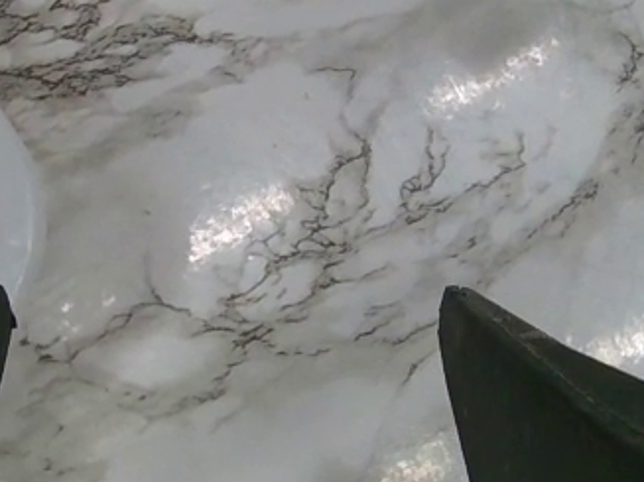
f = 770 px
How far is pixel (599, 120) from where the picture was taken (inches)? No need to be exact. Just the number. 11
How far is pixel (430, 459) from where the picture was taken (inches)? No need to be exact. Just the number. 11
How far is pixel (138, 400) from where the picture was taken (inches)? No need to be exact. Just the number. 11
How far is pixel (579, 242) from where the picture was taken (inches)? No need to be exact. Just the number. 11
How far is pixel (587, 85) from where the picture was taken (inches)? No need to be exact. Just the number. 11
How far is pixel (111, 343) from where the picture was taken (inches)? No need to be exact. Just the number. 11
